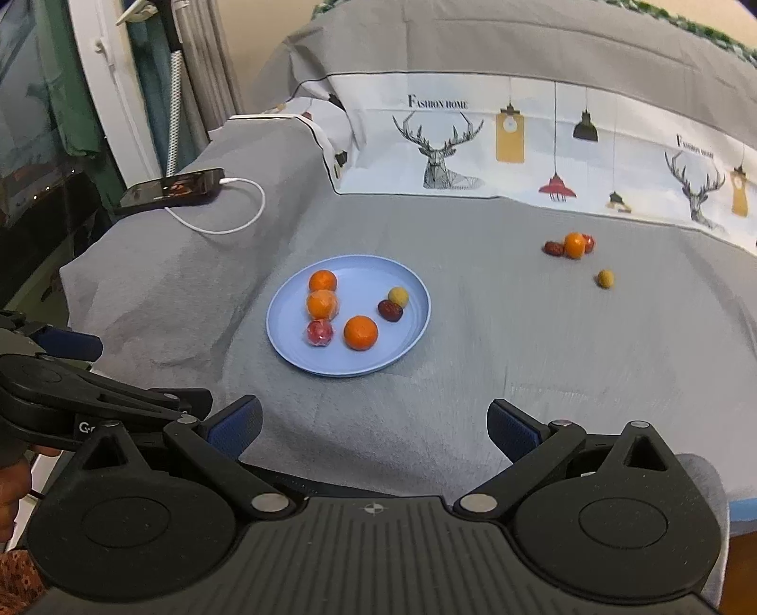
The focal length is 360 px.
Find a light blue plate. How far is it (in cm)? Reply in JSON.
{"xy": [411, 326], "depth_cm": 41.0}
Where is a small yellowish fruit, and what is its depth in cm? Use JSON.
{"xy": [399, 296], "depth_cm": 42.9}
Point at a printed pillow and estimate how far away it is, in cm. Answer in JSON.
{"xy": [543, 151], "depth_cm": 61.5}
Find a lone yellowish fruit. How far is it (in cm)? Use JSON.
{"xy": [605, 278], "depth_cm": 42.5}
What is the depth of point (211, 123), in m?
0.815
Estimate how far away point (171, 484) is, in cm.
5.6
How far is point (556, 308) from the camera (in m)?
0.417
